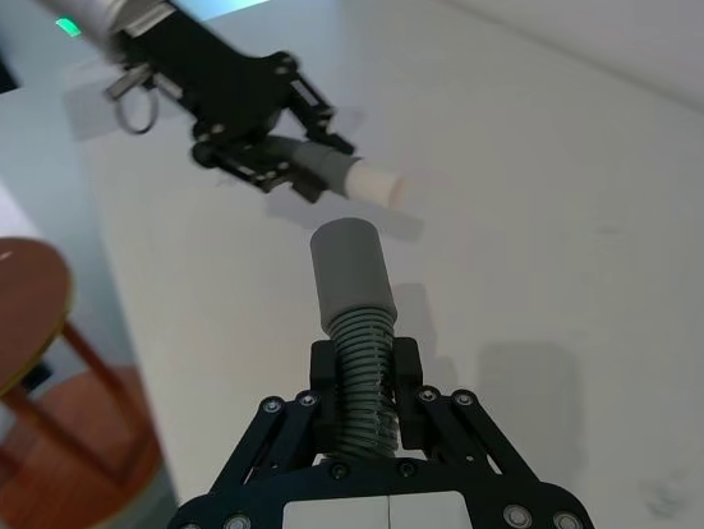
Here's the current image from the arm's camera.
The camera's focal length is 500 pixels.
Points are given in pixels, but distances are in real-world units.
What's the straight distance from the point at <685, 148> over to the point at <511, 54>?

0.190 m

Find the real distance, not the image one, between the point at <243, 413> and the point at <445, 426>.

0.198 m

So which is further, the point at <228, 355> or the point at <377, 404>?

The point at <228, 355>

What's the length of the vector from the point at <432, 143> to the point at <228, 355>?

0.243 m

